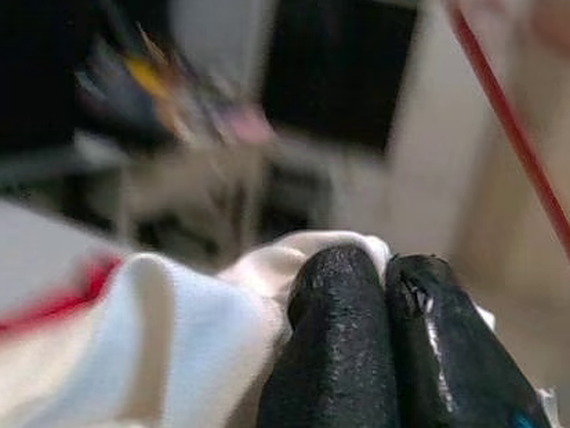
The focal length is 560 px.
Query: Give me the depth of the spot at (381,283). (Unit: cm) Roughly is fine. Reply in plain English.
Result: Seen from the camera, the spot at (381,283) lies at a depth of 8 cm.
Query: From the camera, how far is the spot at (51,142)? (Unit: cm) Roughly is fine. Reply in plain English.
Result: Relative to the camera, the spot at (51,142) sits at a depth of 90 cm.
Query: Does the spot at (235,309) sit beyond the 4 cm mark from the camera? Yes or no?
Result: Yes
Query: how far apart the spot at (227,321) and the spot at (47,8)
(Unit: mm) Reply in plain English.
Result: The distance from the spot at (227,321) to the spot at (47,8) is 891 mm.
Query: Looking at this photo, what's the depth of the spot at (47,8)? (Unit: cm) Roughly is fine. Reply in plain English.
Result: From the viewpoint of this photo, the spot at (47,8) is 85 cm away.
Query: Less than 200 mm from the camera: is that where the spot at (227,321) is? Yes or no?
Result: Yes
